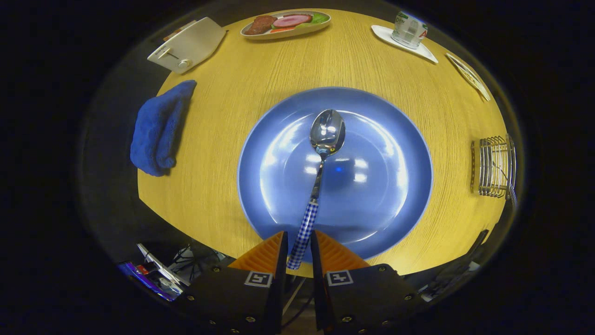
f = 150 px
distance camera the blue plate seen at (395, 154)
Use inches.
roughly 5.9 in

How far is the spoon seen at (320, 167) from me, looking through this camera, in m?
roughly 0.163 m

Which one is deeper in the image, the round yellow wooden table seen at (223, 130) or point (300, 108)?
the round yellow wooden table seen at (223, 130)

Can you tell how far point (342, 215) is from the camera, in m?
roughly 0.164 m

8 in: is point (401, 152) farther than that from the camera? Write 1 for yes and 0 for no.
0

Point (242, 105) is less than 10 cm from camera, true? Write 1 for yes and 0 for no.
0

